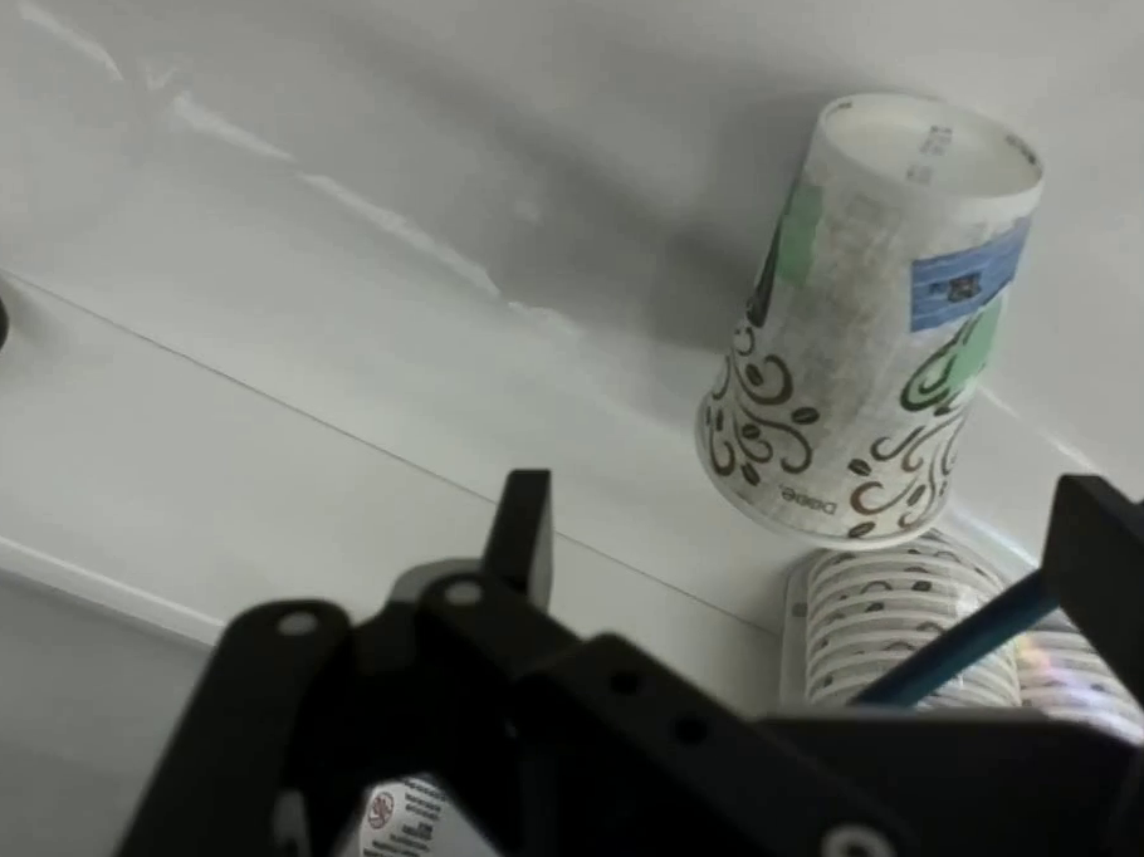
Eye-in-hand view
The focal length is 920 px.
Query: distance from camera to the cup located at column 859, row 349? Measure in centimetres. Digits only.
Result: 24.3
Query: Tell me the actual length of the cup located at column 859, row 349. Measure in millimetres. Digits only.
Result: 134
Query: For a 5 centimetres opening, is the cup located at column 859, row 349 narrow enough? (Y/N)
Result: N.
